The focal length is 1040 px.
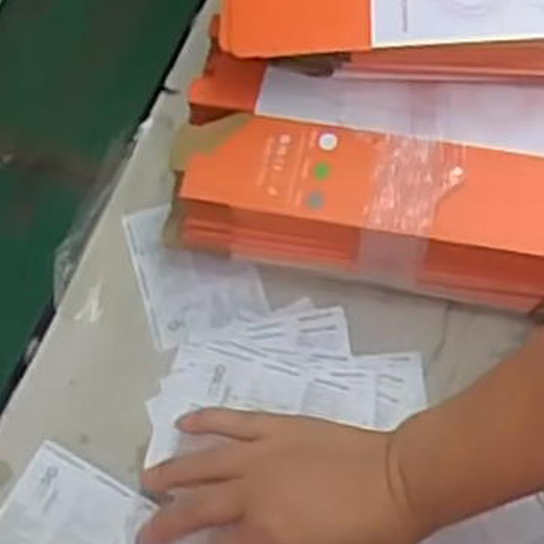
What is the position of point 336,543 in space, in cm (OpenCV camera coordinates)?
(3.1, 12.8, 48.9)

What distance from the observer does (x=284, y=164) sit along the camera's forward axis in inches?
21.01

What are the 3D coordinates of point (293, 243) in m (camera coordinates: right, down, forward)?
(0.012, -0.015, 0.552)

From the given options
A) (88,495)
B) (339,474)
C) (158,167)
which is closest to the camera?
(339,474)

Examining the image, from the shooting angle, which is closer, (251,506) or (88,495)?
(251,506)

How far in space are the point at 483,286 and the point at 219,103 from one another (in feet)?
0.558

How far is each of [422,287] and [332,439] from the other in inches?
4.17

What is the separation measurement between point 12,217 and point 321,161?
9.48 inches

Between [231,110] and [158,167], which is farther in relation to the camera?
[158,167]

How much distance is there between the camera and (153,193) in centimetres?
62.6

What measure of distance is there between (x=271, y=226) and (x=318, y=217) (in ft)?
0.100

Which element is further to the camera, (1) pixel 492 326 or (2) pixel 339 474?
(1) pixel 492 326

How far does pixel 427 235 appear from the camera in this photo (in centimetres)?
51.5

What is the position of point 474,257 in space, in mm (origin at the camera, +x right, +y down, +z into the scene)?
(101, -7, 514)

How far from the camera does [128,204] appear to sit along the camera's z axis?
2.046ft

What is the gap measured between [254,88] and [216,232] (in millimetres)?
82

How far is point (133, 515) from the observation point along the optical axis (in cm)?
55.7

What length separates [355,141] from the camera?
0.529m

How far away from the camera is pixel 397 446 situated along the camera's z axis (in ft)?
1.616

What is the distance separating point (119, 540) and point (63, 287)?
0.154m

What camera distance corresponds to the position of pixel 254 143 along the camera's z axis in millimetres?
540

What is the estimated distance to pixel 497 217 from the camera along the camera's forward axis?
50.6 centimetres

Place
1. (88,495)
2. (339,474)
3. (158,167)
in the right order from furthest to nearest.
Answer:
(158,167) > (88,495) > (339,474)
